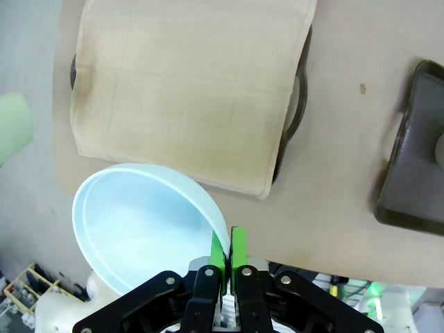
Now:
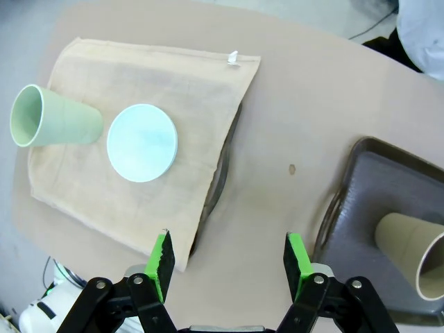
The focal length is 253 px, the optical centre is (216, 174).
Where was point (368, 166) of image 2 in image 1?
[427, 87]
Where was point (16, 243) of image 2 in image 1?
[54, 208]
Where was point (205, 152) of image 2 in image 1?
[278, 76]
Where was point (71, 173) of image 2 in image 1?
[126, 120]
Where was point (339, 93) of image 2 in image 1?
[397, 19]
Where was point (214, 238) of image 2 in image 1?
[292, 161]
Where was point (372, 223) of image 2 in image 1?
[433, 140]
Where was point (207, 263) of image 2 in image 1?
[287, 187]
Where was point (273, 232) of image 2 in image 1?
[349, 151]
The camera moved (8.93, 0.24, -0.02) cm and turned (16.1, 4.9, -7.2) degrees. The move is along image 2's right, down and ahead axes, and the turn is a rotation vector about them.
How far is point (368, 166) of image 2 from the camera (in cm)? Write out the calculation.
Same point in image 1: (427, 87)
Lens distortion: too large to triangulate
Depth ≈ 32.7 cm
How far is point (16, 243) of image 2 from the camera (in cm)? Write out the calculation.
Same point in image 1: (54, 208)
Lens distortion: too large to triangulate
Depth ≈ 155.2 cm
